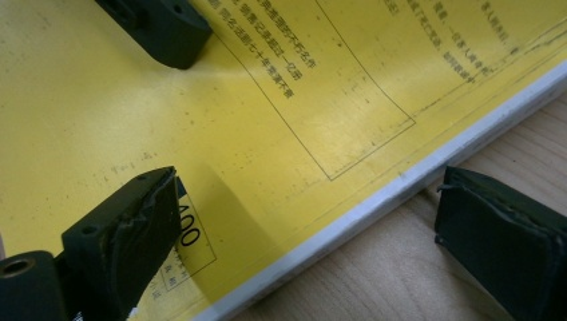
The depth of the surface at (142, 225) is 6.4cm.
The surface at (250, 234) has a depth from the camera of 8.8cm.
The estimated depth of the surface at (290, 277) from the camera is 10.2cm.
From the viewpoint of this photo, the surface at (186, 194) is 9.5cm away.
The image puts the surface at (356, 286) at a depth of 9.7cm.
The surface at (367, 145) lies at roughly 9.0cm from the camera.
